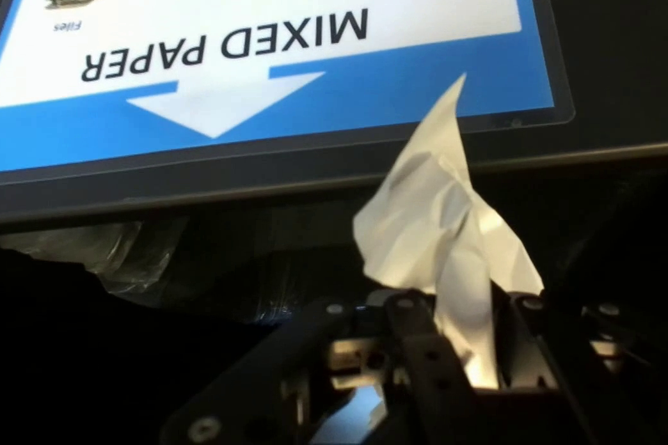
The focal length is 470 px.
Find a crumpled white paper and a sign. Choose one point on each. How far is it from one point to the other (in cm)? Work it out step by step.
Crumpled white paper: at (438, 233), depth ≈ 14.7 cm
Sign: at (225, 48), depth ≈ 22.2 cm
Offset in the image plane ≈ 12.2 cm
Depth offset = 22.2 − 14.7 = 7.5 cm
Distance = √(offset in the image plane² + depth offset²) = √(12.2² + 7.5²) = 14.3 cm
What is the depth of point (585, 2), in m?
0.19
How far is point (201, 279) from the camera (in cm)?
46.1
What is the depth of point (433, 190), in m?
0.15
